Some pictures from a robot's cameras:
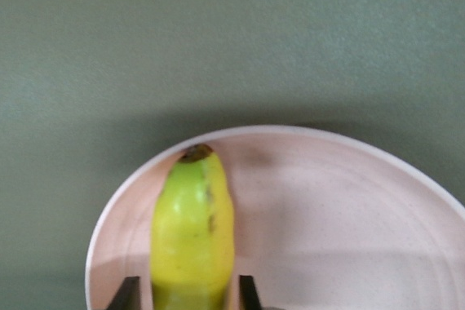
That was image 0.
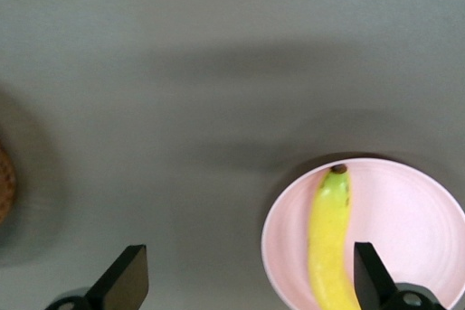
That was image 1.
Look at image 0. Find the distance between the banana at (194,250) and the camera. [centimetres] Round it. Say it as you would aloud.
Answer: Thirteen centimetres.
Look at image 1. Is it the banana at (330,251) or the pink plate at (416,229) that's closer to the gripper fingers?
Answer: The banana.
